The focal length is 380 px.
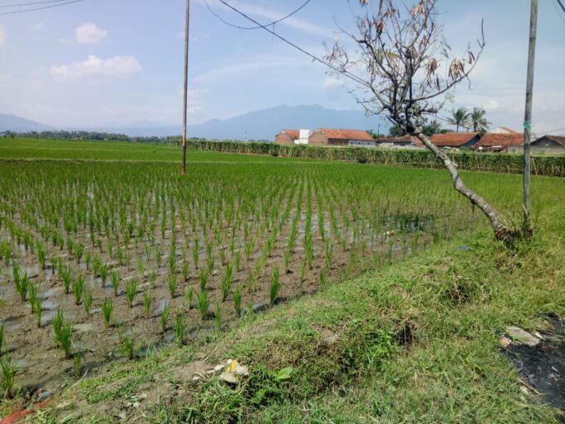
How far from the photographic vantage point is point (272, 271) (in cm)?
500

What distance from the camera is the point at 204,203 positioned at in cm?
942

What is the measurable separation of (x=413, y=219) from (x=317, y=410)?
7477 millimetres

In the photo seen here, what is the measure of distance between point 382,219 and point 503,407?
6.48 m

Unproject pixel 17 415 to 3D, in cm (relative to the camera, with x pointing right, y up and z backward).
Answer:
(-142, -109, -206)

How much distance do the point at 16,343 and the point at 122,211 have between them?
15.5 ft

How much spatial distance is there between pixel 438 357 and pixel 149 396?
1973 millimetres

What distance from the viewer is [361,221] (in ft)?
27.5

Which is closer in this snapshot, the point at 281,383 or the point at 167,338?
the point at 281,383

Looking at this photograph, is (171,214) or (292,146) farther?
(292,146)

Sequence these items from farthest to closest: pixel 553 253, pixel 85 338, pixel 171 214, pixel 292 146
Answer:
1. pixel 292 146
2. pixel 171 214
3. pixel 553 253
4. pixel 85 338

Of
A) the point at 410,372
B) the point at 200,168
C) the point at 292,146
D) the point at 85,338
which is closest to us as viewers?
the point at 410,372

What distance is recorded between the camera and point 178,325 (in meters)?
3.09

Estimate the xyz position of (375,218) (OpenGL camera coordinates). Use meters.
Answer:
(2.13, -0.14, -8.77)

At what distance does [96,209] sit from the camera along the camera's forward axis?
24.8 ft

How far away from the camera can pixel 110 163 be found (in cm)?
1836

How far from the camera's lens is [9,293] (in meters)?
4.01

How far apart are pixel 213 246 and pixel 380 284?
310 cm

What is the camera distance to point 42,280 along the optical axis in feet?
14.3

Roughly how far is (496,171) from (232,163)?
17.9 meters

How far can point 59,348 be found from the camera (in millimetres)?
3018

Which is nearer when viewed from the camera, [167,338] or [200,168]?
[167,338]

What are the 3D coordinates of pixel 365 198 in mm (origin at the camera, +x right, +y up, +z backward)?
(2411, 400, -11219)
